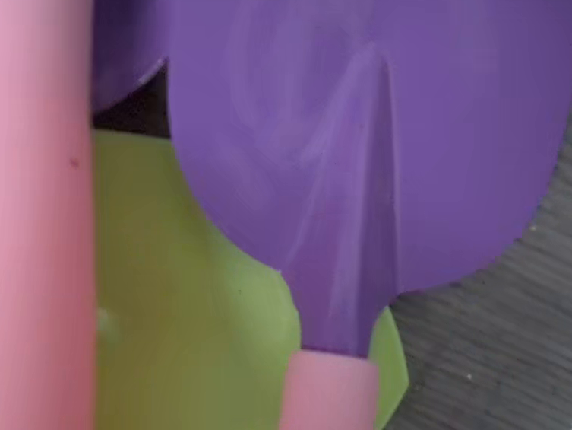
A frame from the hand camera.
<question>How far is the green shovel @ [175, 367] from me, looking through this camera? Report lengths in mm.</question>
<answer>96 millimetres</answer>
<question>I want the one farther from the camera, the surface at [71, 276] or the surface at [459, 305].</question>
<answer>The surface at [459, 305]</answer>
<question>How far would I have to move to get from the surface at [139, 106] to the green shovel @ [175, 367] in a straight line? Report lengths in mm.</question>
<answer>46 millimetres</answer>
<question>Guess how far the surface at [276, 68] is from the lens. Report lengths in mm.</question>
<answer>92 millimetres</answer>
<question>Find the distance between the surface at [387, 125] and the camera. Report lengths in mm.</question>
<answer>91 millimetres</answer>
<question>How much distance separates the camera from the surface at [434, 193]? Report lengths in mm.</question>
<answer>92 millimetres</answer>
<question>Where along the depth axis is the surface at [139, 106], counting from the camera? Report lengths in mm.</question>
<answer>103 millimetres</answer>
